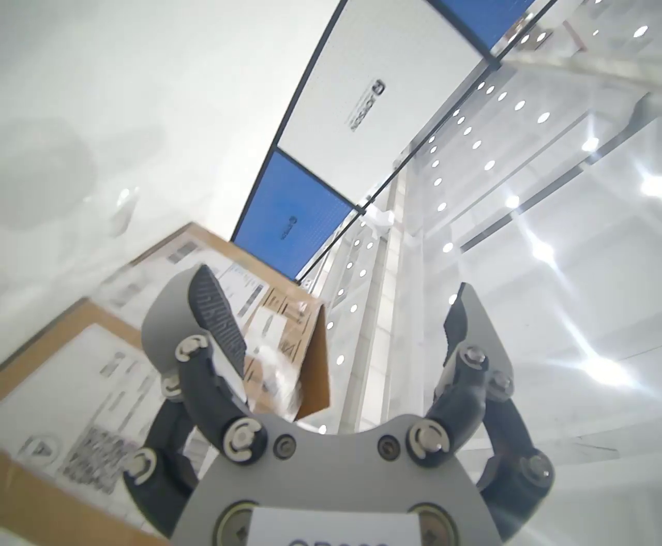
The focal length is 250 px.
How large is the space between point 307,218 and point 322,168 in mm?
603

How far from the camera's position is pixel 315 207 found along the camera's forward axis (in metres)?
2.63

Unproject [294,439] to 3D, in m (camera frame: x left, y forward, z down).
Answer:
(0.011, 0.060, 0.042)

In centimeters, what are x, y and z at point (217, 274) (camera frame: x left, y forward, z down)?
(11.3, 23.1, 0.2)

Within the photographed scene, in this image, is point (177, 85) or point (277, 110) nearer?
point (177, 85)

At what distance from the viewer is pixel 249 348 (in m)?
0.20

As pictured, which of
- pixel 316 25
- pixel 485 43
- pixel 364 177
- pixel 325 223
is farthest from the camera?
pixel 325 223

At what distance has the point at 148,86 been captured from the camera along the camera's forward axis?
109mm

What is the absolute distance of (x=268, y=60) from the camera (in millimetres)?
189

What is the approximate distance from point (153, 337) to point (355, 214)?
260.5 centimetres

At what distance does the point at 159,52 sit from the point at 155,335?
0.405 feet

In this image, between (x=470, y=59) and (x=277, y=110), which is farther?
(x=470, y=59)

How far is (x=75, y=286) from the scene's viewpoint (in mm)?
147

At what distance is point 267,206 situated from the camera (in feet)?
9.15

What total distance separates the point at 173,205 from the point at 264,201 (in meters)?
2.74

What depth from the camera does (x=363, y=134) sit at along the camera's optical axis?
2.06m

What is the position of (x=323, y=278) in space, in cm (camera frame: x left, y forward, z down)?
(38.3, 733.6, 17.1)

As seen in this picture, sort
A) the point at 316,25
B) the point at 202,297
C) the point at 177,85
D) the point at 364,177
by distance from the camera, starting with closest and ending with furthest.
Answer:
1. the point at 202,297
2. the point at 177,85
3. the point at 316,25
4. the point at 364,177

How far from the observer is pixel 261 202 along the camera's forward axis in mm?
2773

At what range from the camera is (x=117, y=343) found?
0.15 m

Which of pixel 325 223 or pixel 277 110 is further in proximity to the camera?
pixel 325 223

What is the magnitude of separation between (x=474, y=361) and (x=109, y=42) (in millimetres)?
172

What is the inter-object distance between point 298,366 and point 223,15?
0.796ft
